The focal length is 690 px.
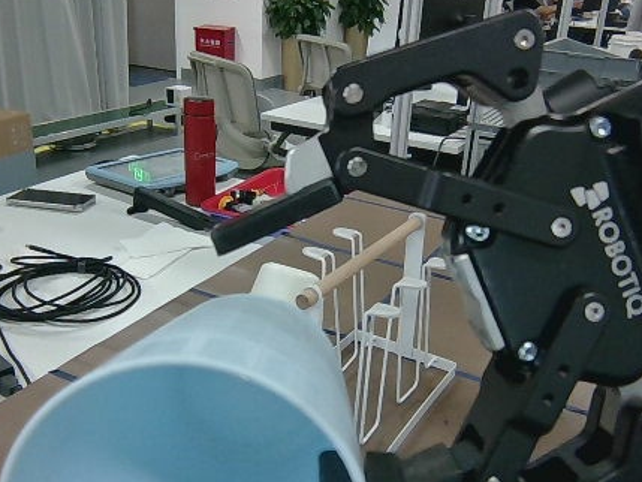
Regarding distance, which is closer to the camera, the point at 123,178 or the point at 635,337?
the point at 635,337

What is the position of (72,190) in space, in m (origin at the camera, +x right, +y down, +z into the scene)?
(-0.538, -0.109, 1.501)

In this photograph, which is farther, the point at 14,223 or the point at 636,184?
the point at 14,223

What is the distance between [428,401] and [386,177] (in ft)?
1.902

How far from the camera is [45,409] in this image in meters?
0.157

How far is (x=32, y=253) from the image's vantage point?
46.97 inches

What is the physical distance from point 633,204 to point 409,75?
0.227ft

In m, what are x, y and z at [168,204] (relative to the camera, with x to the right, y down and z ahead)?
(-0.300, -0.072, 1.363)

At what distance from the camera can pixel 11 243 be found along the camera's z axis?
48.53 inches

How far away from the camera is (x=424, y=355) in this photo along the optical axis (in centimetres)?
79.1

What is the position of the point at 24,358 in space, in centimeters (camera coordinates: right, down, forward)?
(-38.6, 15.3, 89.9)

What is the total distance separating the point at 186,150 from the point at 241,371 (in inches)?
51.95

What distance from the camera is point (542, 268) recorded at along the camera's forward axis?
19.0 centimetres

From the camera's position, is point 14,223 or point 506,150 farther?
point 14,223

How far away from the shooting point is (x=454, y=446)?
20.8cm

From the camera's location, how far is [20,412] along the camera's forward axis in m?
0.676

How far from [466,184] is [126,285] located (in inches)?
38.86

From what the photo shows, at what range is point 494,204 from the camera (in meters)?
0.183

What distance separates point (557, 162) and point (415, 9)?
123.2 cm

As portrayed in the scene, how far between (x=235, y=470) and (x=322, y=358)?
4.6 cm

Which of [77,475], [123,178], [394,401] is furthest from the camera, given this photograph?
[123,178]

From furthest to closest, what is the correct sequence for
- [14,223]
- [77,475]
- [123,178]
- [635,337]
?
[123,178] > [14,223] > [635,337] > [77,475]

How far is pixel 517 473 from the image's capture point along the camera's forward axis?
0.196 meters
